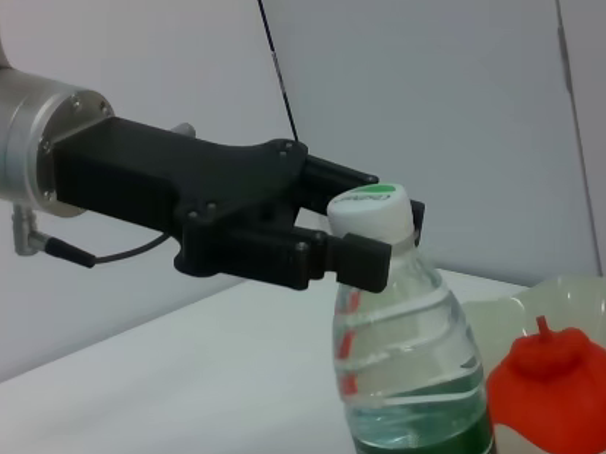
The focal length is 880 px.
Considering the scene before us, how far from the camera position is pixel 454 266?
33.20 inches

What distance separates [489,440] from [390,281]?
85mm

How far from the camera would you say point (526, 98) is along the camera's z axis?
692 millimetres

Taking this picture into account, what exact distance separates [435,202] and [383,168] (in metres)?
0.077

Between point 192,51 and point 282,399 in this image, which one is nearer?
point 282,399

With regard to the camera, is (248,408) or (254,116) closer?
(248,408)

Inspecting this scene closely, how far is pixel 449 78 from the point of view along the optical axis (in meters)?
0.759

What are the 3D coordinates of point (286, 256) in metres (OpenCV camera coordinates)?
(-0.006, 0.011, 0.331)

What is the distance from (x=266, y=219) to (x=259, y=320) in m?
0.504

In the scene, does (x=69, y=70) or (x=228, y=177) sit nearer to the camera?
(x=228, y=177)

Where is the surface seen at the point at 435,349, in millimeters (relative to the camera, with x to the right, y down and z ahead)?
(55, 51, 363)

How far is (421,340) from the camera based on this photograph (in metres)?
0.362

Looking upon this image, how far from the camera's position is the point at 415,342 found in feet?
1.188

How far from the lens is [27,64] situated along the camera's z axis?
2.805 feet

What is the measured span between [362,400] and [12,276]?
0.584m

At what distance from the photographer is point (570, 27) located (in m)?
0.633

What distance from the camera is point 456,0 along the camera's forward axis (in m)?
0.719

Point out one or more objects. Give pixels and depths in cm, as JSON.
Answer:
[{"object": "red-orange round orange", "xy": [565, 394], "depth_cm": 45.9}]
